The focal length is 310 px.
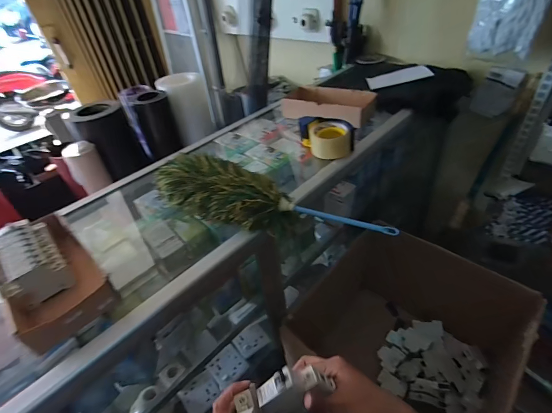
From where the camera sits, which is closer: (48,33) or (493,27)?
(493,27)

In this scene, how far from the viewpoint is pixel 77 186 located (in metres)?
1.500

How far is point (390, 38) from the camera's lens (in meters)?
1.308

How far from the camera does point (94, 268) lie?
1.547ft

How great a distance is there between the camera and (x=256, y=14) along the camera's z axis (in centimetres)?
101.1

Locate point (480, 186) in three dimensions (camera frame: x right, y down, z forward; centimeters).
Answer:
(80.8, -7.8, 121.9)

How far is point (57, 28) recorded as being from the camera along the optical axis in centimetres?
205.1

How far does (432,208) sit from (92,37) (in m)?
2.501

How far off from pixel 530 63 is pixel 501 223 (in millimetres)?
543

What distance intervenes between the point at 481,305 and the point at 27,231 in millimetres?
1071

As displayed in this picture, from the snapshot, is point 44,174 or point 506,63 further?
point 44,174

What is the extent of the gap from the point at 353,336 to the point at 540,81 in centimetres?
102.6

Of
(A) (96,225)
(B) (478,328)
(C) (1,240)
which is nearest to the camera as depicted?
(C) (1,240)

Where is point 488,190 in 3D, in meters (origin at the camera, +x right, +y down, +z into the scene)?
(0.820, -0.062, 1.190)

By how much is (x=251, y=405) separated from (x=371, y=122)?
0.921 m

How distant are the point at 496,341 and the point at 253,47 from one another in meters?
1.174

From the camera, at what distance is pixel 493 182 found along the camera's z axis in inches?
46.91

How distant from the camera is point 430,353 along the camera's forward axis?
2.965ft

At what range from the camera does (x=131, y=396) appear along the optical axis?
827 mm

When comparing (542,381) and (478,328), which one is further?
(542,381)

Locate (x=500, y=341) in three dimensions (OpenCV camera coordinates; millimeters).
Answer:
(617, 372, 847)

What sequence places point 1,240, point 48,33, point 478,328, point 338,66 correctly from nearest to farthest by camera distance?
point 1,240
point 478,328
point 338,66
point 48,33

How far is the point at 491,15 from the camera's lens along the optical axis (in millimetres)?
918
